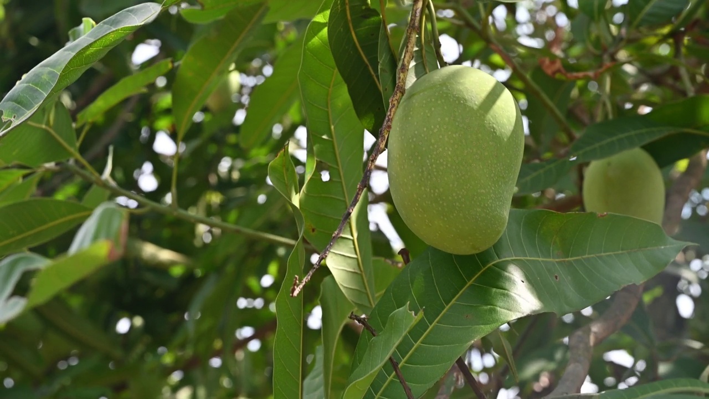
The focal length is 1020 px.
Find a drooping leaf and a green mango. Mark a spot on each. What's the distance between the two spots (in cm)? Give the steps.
Drooping leaf: at (514, 286), depth ≈ 55.9 cm
Green mango: at (456, 158), depth ≈ 51.4 cm
Gap across the image ≈ 7.7 cm
Depth gap = 55.9 - 51.4 = 4.5 cm
Distance = √(gap across the image² + depth gap²) = √(7.7² + 4.5²) = 8.9 cm
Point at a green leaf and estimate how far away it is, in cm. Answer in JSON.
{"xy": [337, 165], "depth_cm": 61.4}
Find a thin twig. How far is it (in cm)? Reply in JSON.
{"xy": [179, 212], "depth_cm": 77.0}
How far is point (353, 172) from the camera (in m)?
0.620
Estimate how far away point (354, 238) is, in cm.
61.0
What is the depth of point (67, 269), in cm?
41.7
